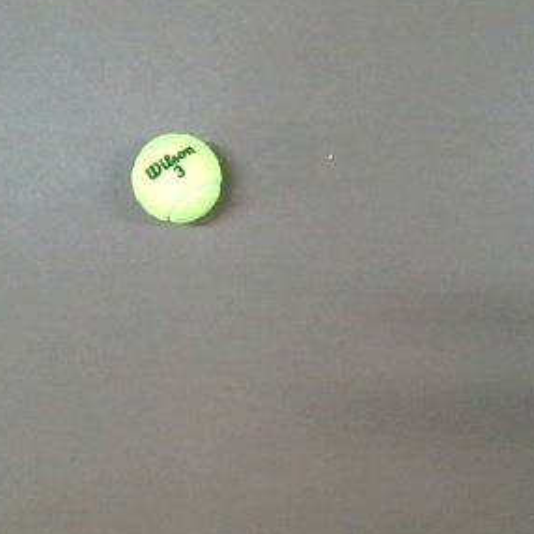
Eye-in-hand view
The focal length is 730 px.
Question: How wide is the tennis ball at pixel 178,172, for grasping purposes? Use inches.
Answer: Roughly 2.6 inches.

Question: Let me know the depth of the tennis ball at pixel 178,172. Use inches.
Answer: Approximately 21.0 inches.

